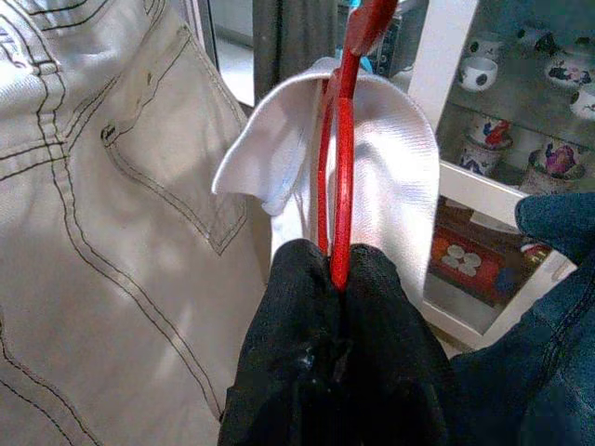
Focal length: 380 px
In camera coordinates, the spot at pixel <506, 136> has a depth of 60.4 cm.
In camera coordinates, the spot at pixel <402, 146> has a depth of 10.4 cm.
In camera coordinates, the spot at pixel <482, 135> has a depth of 61.2 cm.
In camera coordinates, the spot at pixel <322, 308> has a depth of 6.9 cm.
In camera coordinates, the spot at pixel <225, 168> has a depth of 12.4 cm.
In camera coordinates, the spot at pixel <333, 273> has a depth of 8.1 cm.
